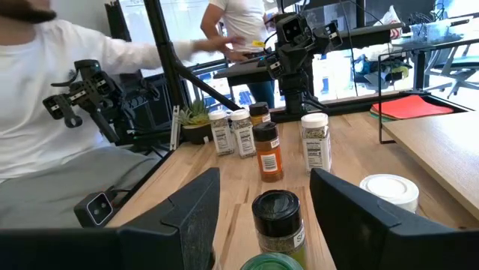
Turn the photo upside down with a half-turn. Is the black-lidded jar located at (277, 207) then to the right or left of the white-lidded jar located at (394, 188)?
Right
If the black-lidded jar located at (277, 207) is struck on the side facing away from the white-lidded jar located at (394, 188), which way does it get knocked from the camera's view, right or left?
Right
